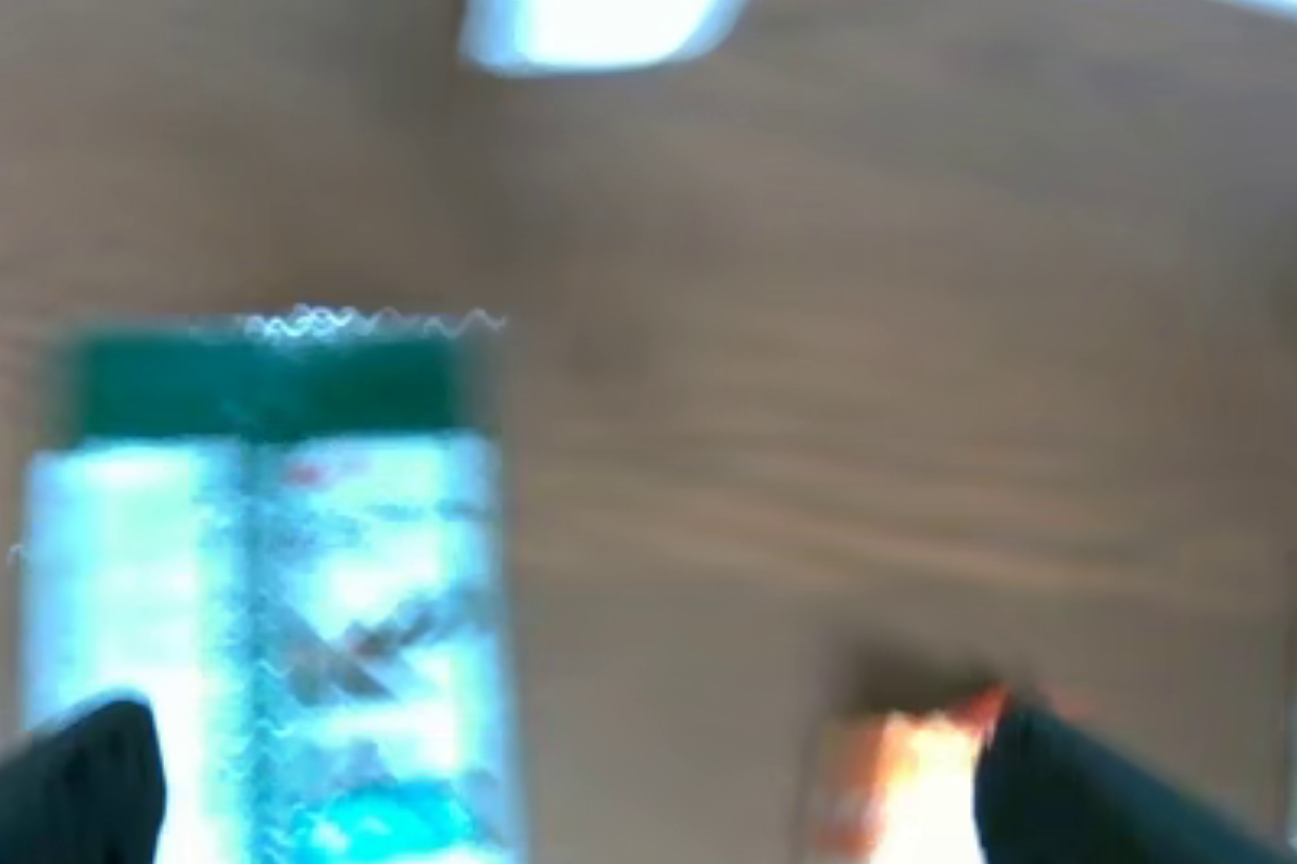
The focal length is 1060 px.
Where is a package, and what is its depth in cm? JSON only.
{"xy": [262, 493], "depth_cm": 35.2}
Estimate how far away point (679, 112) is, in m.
0.459
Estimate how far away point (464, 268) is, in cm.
40.6
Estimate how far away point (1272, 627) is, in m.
0.480
